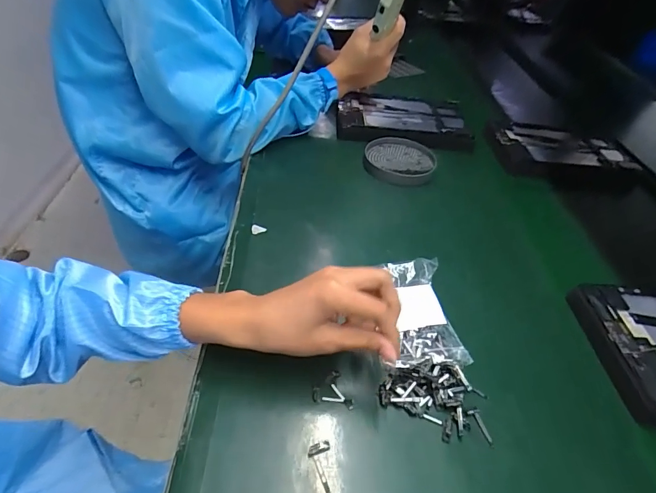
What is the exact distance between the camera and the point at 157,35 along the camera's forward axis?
0.55 meters

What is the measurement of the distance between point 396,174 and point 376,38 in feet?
0.78

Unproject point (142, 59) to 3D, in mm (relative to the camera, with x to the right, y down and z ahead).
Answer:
(-259, -261, 551)

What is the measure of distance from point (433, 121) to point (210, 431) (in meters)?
0.64

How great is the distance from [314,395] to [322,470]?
60 millimetres

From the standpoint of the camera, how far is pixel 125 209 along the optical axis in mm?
717

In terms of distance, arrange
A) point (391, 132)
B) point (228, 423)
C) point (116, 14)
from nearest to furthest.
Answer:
point (228, 423), point (116, 14), point (391, 132)

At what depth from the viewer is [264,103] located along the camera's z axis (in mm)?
624

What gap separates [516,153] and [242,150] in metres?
0.48

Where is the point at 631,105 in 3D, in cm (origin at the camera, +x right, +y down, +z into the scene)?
(111.0, -51.5, 144.4)

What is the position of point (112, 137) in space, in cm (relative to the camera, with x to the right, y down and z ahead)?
(-35.8, -18.2, 65.8)

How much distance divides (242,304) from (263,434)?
4.16 inches

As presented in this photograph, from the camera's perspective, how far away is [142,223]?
72.7 cm

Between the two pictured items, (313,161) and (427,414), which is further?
(313,161)

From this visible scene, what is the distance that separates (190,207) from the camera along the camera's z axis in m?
0.74

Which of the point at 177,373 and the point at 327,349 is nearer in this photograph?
the point at 327,349

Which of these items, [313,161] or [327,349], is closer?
[327,349]

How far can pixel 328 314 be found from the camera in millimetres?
307

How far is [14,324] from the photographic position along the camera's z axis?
311 millimetres

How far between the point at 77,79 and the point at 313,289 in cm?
59.2

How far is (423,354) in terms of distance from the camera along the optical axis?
0.37 metres

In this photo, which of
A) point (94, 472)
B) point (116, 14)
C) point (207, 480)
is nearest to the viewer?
point (207, 480)

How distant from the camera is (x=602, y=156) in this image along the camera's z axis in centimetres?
72.7
